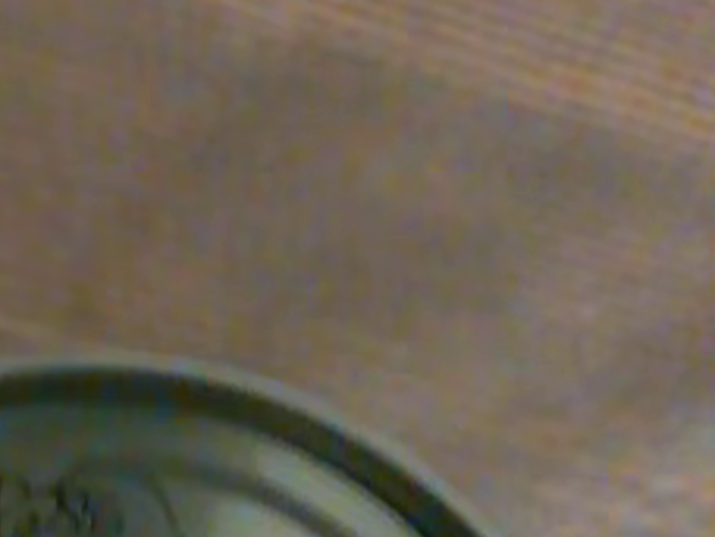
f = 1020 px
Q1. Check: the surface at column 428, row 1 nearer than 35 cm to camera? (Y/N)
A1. Y

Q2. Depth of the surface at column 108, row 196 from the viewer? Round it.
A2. Maybe 16 cm.

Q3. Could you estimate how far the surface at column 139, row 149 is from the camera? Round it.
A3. Roughly 16 cm.

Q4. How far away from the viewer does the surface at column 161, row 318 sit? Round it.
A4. 16 cm.

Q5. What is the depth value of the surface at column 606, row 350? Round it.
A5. Roughly 17 cm from the viewpoint.

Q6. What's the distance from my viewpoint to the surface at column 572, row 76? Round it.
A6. I'd say 18 cm.

